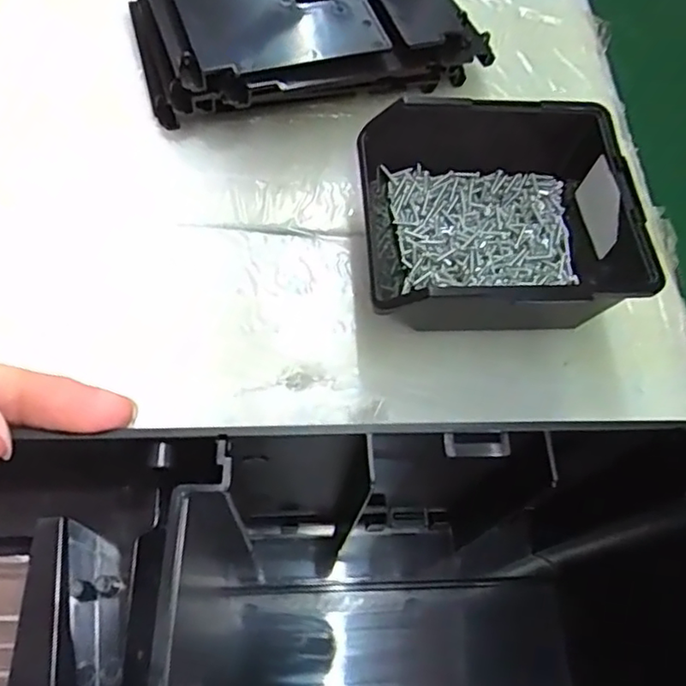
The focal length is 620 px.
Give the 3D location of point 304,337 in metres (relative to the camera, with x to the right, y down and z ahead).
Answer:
(-0.020, -0.003, 0.329)

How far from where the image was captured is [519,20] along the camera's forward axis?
18.18 inches

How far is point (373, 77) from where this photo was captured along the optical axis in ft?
1.220

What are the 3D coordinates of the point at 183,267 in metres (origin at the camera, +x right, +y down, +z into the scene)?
(-0.088, -0.042, 0.346)

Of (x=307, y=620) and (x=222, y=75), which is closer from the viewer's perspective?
(x=307, y=620)

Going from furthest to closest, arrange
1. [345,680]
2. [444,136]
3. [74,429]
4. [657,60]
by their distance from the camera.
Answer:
1. [657,60]
2. [444,136]
3. [345,680]
4. [74,429]

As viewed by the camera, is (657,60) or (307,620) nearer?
(307,620)

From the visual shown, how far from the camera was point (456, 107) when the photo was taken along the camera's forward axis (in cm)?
32.6

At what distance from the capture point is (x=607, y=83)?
44.1 centimetres

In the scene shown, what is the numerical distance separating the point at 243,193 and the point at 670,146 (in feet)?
1.595

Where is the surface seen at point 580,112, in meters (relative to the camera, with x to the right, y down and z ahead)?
(0.126, -0.122, 0.330)

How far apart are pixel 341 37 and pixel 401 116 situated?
92 mm

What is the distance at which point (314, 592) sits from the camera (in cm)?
26.2

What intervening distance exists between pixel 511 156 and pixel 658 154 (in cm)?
39.3

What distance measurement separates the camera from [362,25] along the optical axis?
37.5 centimetres

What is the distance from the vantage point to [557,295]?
27.8 centimetres

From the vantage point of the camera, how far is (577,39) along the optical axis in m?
0.464

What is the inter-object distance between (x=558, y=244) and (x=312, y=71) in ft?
0.561

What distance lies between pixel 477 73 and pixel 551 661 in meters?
0.350

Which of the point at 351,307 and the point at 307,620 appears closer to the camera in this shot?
the point at 307,620

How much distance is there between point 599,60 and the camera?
44.7cm

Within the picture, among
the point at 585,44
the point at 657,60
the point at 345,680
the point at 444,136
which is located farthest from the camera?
the point at 657,60

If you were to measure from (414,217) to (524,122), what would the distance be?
0.252ft
